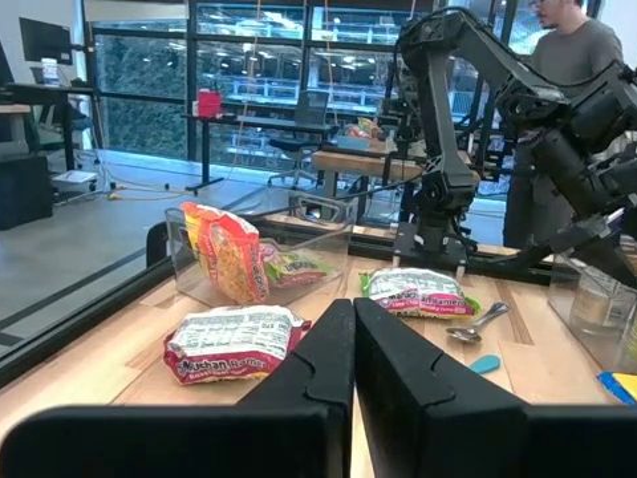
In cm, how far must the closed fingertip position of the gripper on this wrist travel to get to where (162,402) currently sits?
32.1

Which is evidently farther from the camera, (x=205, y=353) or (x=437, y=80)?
(x=437, y=80)

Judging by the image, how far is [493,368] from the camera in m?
0.46

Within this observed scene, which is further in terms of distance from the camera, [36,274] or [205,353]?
[36,274]

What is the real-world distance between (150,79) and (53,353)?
5.01 m

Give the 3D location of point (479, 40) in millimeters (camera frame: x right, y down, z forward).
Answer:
(228, -281, 608)

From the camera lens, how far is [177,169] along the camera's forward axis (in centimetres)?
500.5

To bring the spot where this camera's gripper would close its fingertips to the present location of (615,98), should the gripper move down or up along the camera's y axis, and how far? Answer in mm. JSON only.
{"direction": "up", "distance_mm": 173}

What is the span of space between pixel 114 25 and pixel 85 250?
118.89 inches

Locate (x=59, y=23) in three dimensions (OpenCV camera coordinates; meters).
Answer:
(-2.376, -1.974, 3.912)

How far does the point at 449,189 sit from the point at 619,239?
253 mm

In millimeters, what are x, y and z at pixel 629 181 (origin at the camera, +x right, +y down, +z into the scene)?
(352, -65, 482)

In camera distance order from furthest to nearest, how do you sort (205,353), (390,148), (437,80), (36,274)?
(36,274), (390,148), (437,80), (205,353)

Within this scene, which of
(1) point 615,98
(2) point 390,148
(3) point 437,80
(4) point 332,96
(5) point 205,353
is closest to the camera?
(5) point 205,353

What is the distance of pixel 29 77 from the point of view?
11.913ft

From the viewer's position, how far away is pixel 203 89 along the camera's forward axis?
4684mm

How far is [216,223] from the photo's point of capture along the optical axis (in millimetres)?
502

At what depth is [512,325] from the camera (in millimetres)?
560

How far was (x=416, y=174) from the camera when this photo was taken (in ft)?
6.33

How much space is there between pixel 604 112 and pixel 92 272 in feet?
9.23

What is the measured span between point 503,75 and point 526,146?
105 mm

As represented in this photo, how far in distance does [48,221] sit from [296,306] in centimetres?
366.6

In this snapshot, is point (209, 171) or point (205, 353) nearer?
point (205, 353)

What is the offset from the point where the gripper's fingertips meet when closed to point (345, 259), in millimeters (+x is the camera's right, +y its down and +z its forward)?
(32, 12, 565)

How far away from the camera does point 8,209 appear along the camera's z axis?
3.21 m

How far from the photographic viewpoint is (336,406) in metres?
0.06

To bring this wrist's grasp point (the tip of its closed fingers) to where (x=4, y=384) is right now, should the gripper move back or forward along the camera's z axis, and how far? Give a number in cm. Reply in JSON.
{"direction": "forward", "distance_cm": 26.2}
